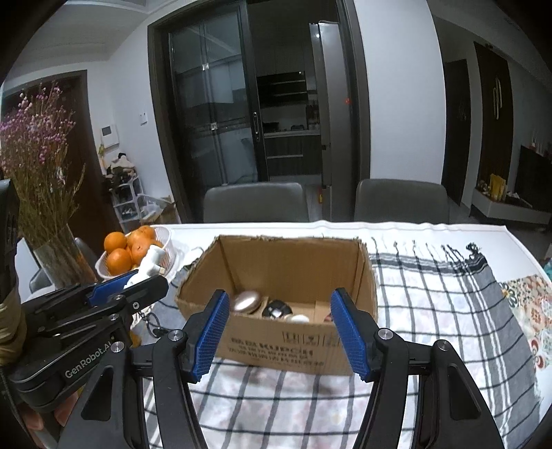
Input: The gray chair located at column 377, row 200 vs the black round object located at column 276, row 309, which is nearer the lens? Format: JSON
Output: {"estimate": "black round object"}
